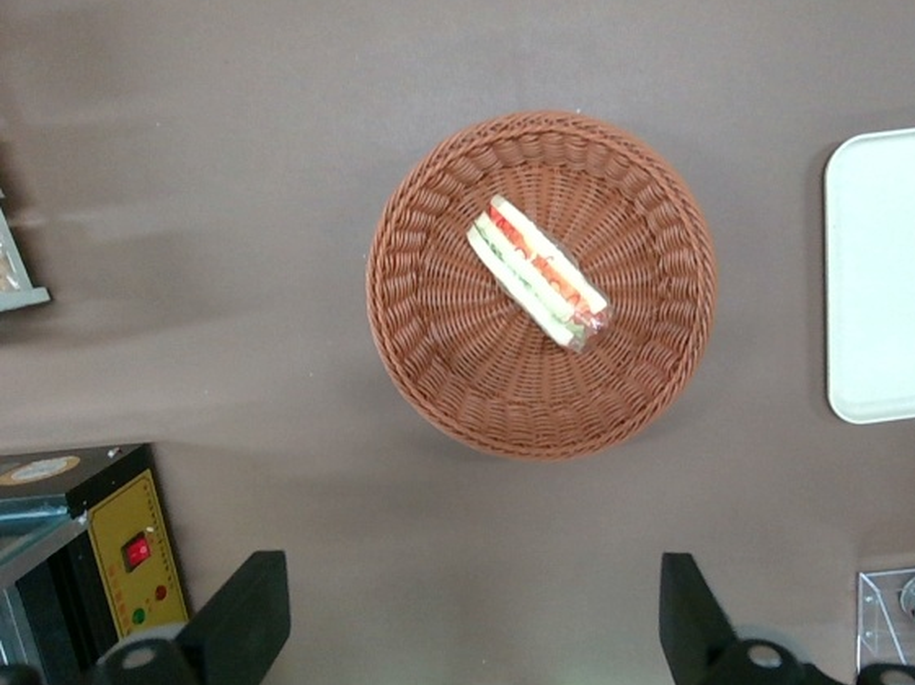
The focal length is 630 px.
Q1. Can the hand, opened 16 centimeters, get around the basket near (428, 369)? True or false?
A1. False.

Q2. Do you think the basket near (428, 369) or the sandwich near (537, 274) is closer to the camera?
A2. sandwich

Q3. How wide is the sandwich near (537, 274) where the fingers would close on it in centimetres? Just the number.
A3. 5.1

